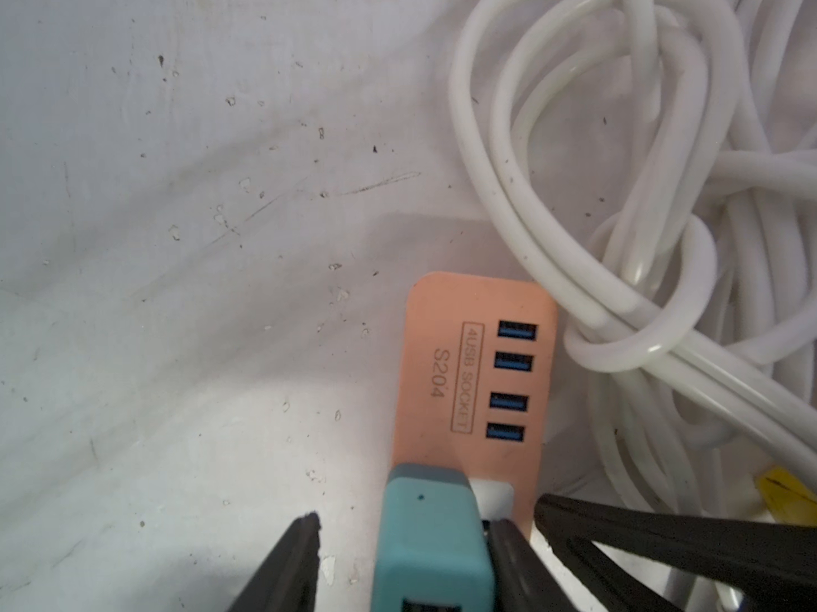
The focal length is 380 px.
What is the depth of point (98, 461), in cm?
15.5
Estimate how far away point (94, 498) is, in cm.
15.6
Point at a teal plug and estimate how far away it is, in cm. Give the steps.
Pixel: (434, 579)
Edge pixels: (376, 564), (493, 576)
Size in the image = √((493 − 376)² + (576 − 564)²) = 118 px
Physical size ≈ 2.5 cm
Distance from the camera = focal length × physical size / size in the image = 380 × 2.5 / 118 = 8.1 cm
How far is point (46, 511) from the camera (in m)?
0.16
